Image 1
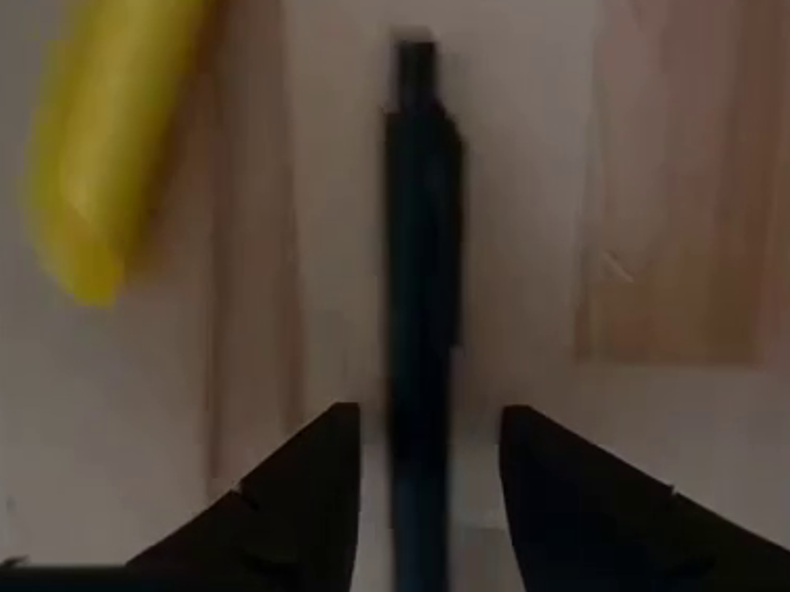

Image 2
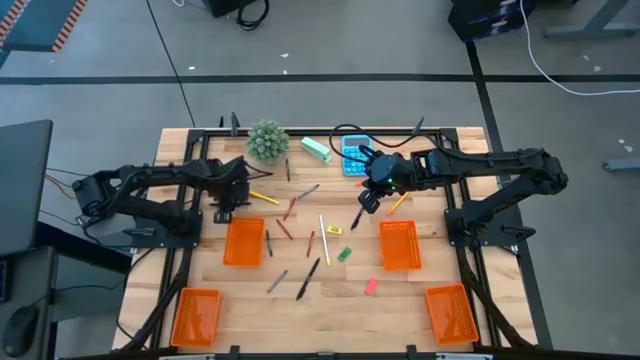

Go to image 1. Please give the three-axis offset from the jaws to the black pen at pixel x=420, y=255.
The fingertips need to go 0.4cm left, 3.1cm up and 0.0cm forward.

